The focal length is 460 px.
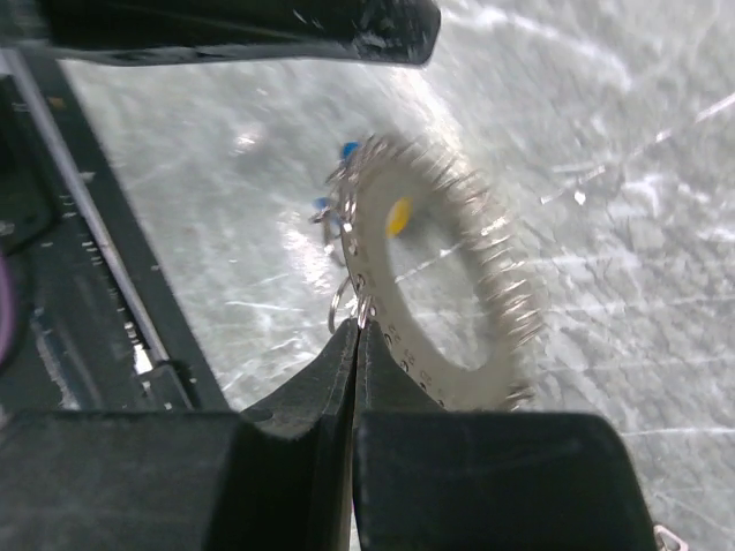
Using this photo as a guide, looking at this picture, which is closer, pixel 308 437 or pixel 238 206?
pixel 308 437

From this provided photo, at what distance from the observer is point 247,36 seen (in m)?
0.094

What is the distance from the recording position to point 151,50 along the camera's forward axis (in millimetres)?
91

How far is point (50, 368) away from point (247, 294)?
0.155 metres

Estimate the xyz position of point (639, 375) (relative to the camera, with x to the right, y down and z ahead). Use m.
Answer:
(0.156, 0.057, 0.256)

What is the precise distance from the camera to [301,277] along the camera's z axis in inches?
11.46

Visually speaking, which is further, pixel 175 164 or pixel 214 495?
pixel 175 164

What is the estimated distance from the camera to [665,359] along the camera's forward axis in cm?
25.4

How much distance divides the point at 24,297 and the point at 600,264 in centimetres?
38.3

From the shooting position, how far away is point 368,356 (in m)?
0.108

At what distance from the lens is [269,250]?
0.295 meters

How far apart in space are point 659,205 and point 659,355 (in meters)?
0.086

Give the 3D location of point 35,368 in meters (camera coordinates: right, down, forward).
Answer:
(-0.234, 0.065, 0.320)

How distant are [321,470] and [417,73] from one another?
0.271 m

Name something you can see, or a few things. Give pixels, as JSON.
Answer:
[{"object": "keyring", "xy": [482, 247]}]

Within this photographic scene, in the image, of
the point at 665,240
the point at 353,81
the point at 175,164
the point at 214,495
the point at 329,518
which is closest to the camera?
the point at 214,495

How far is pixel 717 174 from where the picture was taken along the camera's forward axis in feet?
0.815

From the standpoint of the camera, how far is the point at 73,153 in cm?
32.2
